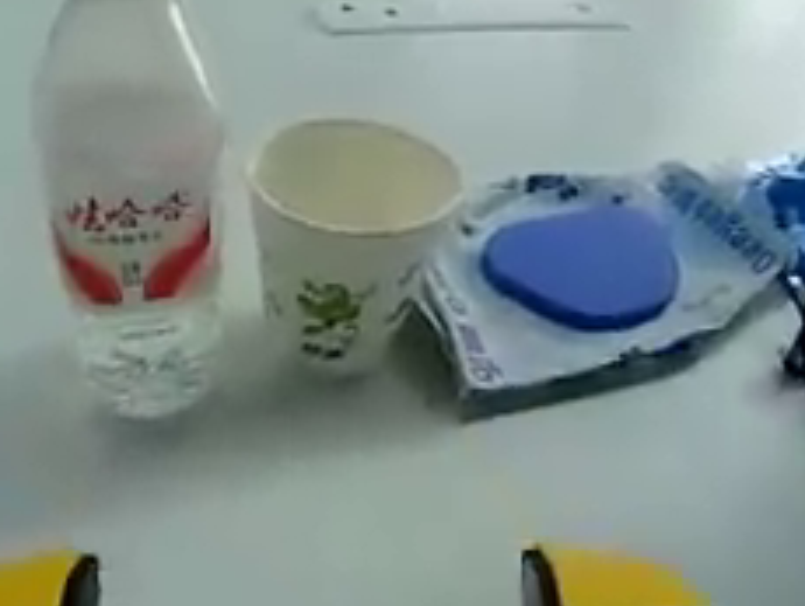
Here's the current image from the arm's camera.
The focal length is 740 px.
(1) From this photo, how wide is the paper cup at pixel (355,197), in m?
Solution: 0.062
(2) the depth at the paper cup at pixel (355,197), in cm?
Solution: 27.8
